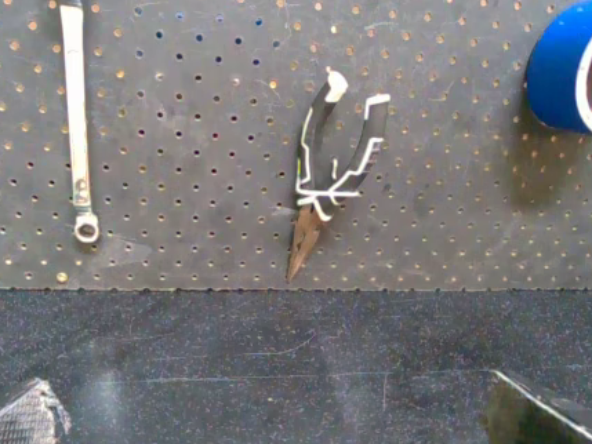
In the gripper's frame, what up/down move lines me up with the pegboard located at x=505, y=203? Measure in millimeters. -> Down 69 mm.
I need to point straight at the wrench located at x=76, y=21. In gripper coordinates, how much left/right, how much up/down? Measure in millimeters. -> Left 128 mm, up 72 mm.
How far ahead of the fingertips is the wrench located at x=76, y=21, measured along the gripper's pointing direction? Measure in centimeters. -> ~22.9 cm.
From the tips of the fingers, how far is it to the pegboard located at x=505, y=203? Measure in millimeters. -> ~359 mm.
